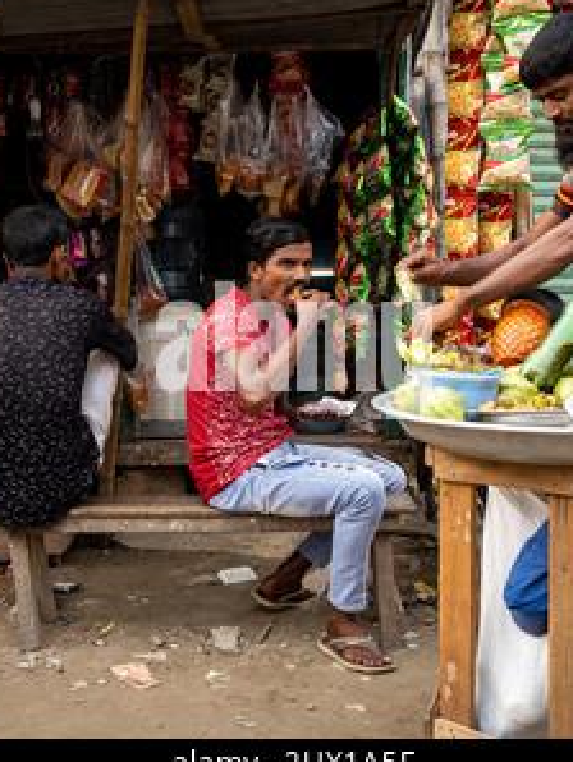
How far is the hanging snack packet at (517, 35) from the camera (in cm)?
429.3
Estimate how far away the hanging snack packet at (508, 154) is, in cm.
431.6
